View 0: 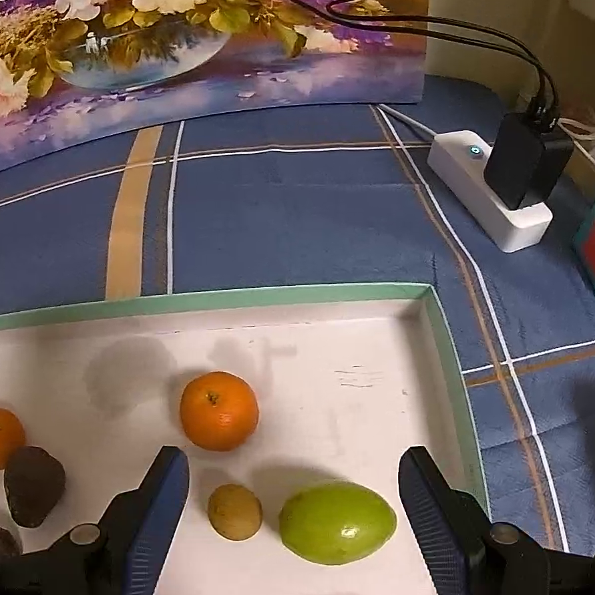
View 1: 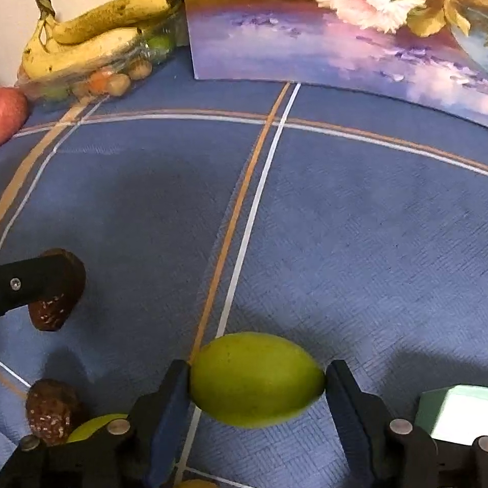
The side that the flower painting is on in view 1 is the right.
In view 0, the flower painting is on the left.
